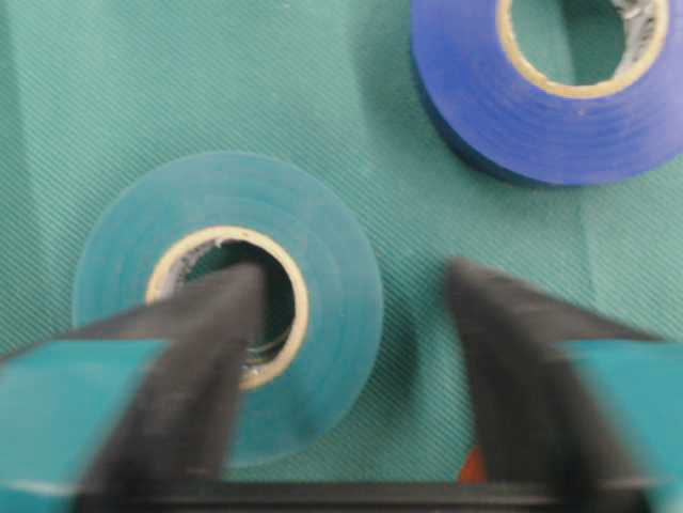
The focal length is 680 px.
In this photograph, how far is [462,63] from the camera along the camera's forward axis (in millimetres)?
150

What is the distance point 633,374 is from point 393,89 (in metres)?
0.105

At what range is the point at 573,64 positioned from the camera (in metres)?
0.166

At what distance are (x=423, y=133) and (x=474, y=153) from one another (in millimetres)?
19

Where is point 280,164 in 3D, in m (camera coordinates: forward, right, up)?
(0.153, -0.012, 0.020)

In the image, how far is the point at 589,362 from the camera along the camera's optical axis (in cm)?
8.5

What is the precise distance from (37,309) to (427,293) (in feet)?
0.323

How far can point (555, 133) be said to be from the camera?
0.489ft

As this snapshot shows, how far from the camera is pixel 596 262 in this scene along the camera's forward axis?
0.166 meters

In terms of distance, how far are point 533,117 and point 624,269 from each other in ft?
0.153

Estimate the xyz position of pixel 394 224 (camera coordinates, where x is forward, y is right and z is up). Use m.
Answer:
(0.169, 0.016, 0.007)

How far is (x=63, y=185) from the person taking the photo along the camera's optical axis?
0.566 ft

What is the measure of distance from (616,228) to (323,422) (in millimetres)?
85

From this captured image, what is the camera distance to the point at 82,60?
0.566ft

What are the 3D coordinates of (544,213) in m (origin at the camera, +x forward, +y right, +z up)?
(0.167, 0.052, 0.009)

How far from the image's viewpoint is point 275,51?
170mm

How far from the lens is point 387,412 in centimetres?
16.8
